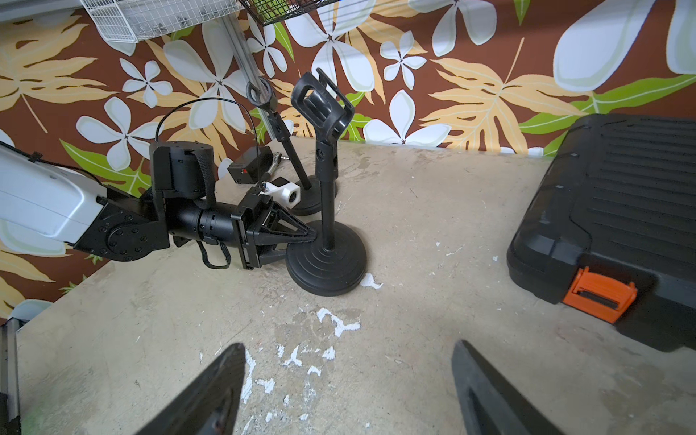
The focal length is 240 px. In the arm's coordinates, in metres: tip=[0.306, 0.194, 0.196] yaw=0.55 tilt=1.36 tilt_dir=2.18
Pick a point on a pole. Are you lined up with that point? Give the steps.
Pole: at (326, 188)
Spot straight below the gripper: below the picture
Offset right in the picture ≈ -0.035 m
Offset up in the picture ≈ 0.186 m
Picture right, in the arm's axes = (cos(yaw), sin(yaw)) = (cos(0.55), sin(0.55)) = (0.853, 0.523)
Picture up, in the arm's axes = (-sin(yaw), cos(yaw)) = (-0.523, 0.853)
Move = offset right * picture right + offset up * picture up = -0.035 * (0.853, 0.523) + 0.186 * (-0.523, 0.853) = (-0.127, 0.140) m
Goal = tip + move = (0.306, 0.194) + (-0.127, 0.140) = (0.179, 0.334) m
Length of the move = sqrt((-0.127)^2 + 0.140^2) = 0.189 m
Lined up (within 0.02 m)? 0.189 >= 0.02, so no
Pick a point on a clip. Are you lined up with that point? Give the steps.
Clip: at (321, 102)
Spot straight below the gripper: below the picture
Offset right in the picture ≈ -0.015 m
Offset up in the picture ≈ 0.186 m
Picture right, in the arm's axes = (cos(yaw), sin(yaw)) = (cos(0.55), sin(0.55)) = (0.853, 0.523)
Picture up, in the arm's axes = (-sin(yaw), cos(yaw)) = (-0.523, 0.853)
Move = offset right * picture right + offset up * picture up = -0.015 * (0.853, 0.523) + 0.186 * (-0.523, 0.853) = (-0.110, 0.151) m
Goal = tip + move = (0.306, 0.194) + (-0.110, 0.151) = (0.196, 0.345) m
Length of the move = sqrt((-0.110)^2 + 0.151^2) = 0.187 m
Lined up (within 0.02 m)? 0.187 >= 0.02, so no
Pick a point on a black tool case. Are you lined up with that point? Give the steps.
Black tool case: at (621, 211)
Spot straight below the gripper: below the picture
Offset right in the picture ≈ 0.236 m
Offset up in the picture ≈ 0.140 m
Picture right, in the arm's axes = (cos(yaw), sin(yaw)) = (cos(0.55), sin(0.55)) = (0.853, 0.523)
Picture up, in the arm's axes = (-sin(yaw), cos(yaw)) = (-0.523, 0.853)
Move = offset right * picture right + offset up * picture up = 0.236 * (0.853, 0.523) + 0.140 * (-0.523, 0.853) = (0.128, 0.243) m
Goal = tip + move = (0.306, 0.194) + (0.128, 0.243) = (0.434, 0.437) m
Length of the move = sqrt(0.128^2 + 0.243^2) = 0.275 m
Lined up (within 0.02 m)? 0.275 >= 0.02, so no
